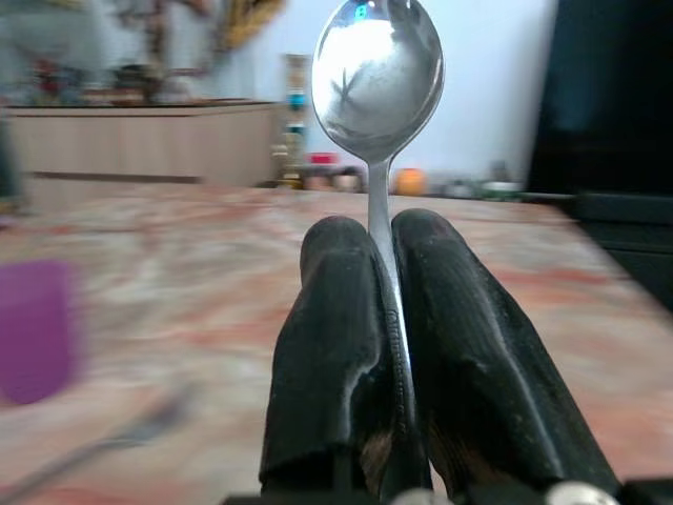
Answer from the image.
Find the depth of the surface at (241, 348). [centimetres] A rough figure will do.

About 35 cm

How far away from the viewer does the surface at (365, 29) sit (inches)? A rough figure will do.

About 5 in

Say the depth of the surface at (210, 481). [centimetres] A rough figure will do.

About 23 cm

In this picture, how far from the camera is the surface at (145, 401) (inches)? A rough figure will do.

About 11 in

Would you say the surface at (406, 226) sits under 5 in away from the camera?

Yes

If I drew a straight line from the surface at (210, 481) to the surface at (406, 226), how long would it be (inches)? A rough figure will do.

About 8 in

